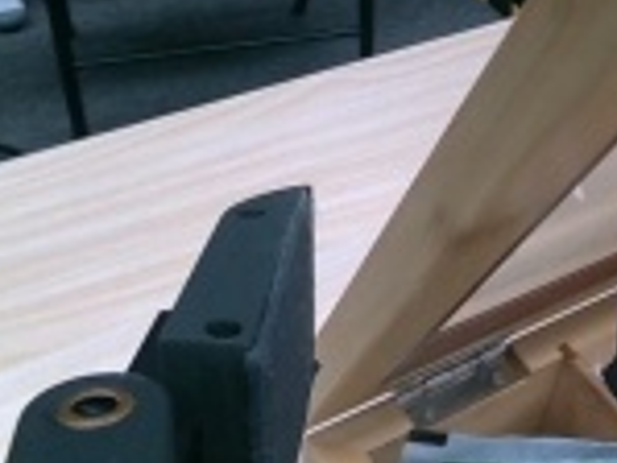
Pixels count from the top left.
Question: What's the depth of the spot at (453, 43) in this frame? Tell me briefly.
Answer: About 510 millimetres from the camera.

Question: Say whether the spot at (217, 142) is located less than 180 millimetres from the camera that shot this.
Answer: No.

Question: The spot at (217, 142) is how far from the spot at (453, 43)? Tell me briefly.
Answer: About 159 millimetres apart.

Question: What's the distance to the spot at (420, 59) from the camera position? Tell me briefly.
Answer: Looks like 497 millimetres.

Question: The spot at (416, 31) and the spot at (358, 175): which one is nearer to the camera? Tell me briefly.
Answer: the spot at (358, 175)

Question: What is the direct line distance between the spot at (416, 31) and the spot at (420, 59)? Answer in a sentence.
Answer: That's roughly 1208 millimetres.

